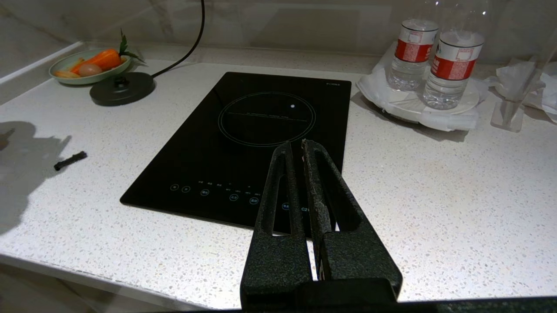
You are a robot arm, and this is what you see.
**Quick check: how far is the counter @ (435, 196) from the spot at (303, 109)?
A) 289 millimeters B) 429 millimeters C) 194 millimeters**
A

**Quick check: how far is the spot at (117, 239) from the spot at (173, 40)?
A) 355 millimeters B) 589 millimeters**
B

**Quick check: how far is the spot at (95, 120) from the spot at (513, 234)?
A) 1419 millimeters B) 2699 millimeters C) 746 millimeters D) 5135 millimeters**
C

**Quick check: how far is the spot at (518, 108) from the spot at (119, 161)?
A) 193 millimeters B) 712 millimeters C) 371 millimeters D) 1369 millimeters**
B

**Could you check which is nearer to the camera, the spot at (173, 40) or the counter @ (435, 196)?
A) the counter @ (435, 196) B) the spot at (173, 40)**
A

